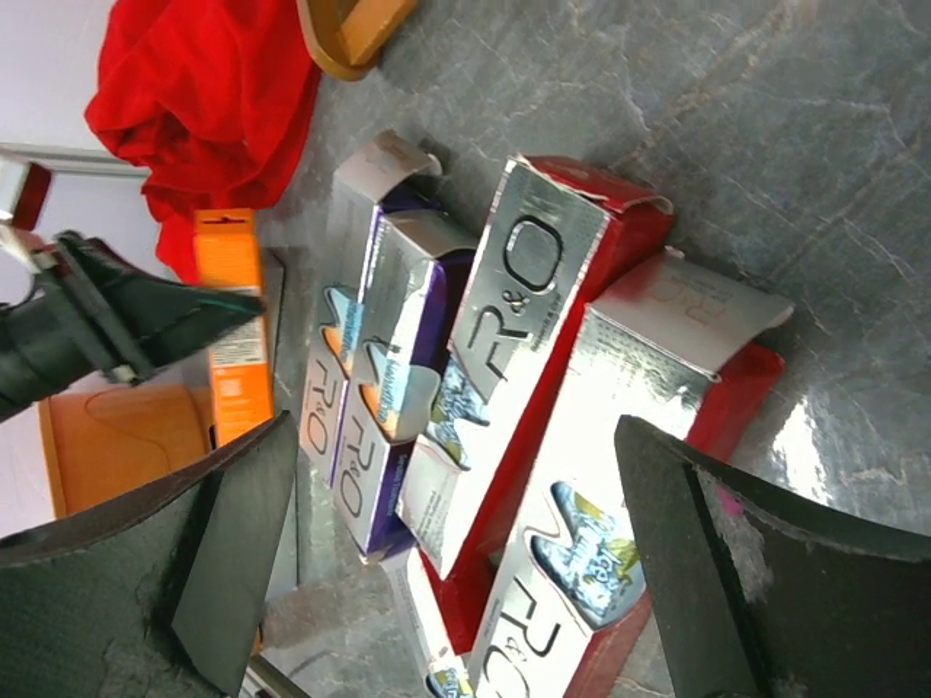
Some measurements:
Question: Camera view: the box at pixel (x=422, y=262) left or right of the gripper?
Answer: left

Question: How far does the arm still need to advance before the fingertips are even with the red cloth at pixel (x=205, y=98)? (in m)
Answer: 0.345 metres

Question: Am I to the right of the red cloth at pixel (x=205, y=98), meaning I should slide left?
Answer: yes

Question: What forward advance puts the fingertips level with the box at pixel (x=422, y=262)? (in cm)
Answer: 10.6 centimetres

